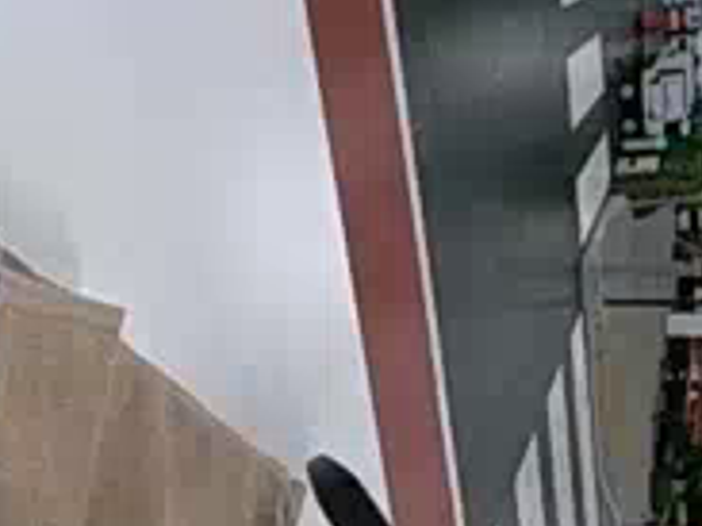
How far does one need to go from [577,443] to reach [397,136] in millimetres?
3914

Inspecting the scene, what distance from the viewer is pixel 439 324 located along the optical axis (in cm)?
352.2

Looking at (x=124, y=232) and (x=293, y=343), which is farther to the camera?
(x=293, y=343)

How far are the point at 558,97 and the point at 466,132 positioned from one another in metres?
2.356

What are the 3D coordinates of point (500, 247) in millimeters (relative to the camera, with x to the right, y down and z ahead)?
(774, -80, 4468)

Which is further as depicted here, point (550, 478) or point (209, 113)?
point (550, 478)

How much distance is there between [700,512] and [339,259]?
1067.2cm

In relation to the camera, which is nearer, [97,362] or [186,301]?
[97,362]

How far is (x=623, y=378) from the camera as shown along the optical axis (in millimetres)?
8335

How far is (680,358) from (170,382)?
41.742 ft

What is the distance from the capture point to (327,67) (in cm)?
258.6

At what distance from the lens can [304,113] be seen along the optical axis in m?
0.631

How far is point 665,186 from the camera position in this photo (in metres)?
8.378

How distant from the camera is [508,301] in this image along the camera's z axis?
4606 millimetres

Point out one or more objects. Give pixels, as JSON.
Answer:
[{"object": "towel", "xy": [93, 485]}]

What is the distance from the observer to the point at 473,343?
3.984 metres

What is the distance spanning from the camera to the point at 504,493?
14.585ft

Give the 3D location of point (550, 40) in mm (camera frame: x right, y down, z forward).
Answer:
(1358, -1535, 5884)
